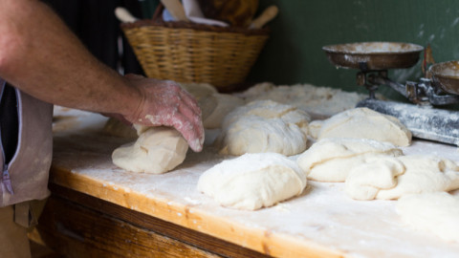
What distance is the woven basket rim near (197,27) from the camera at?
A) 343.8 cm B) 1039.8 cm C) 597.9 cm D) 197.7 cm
D
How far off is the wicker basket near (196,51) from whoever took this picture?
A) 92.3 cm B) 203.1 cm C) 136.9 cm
B
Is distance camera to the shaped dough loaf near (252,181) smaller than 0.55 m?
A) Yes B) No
B
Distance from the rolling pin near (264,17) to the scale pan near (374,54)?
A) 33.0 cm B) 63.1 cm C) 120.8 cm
B
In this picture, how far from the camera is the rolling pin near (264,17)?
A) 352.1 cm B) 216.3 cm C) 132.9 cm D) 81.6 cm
B
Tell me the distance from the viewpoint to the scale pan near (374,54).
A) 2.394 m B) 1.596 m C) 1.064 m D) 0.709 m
B
